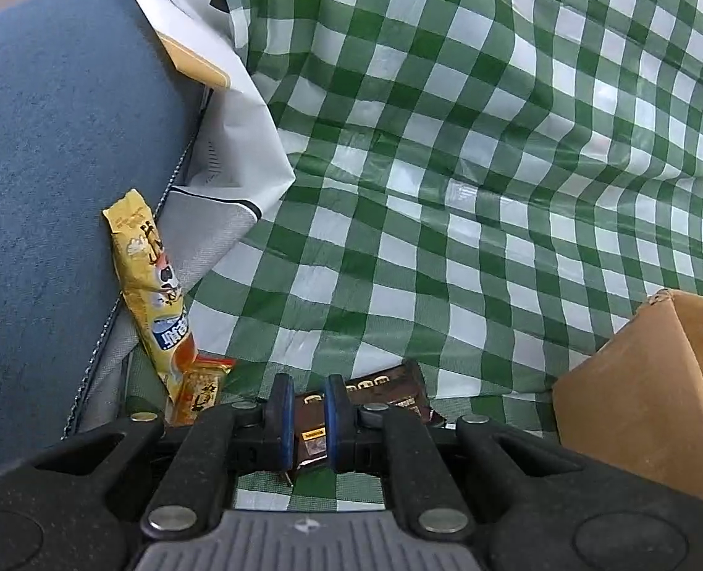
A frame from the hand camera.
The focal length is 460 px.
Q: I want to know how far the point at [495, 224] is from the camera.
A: 45.2 centimeters
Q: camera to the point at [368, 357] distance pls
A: 31.0 centimeters
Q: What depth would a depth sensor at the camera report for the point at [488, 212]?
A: 46.0 centimeters
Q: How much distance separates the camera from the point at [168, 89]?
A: 26.2 centimeters
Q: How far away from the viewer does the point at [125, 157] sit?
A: 21.5 centimeters
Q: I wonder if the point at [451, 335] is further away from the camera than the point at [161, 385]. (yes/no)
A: yes
